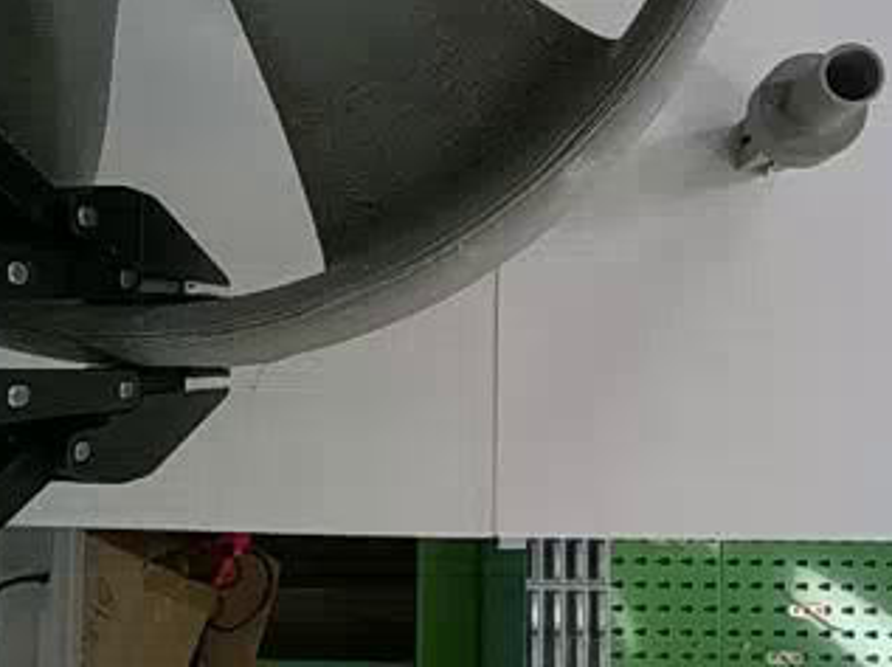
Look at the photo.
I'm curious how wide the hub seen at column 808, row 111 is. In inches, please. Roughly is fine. 3 in
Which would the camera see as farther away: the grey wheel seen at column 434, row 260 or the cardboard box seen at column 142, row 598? The cardboard box
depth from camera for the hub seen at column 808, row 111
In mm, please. 359 mm
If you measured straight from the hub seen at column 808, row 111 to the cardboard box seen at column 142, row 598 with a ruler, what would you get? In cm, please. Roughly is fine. 85 cm
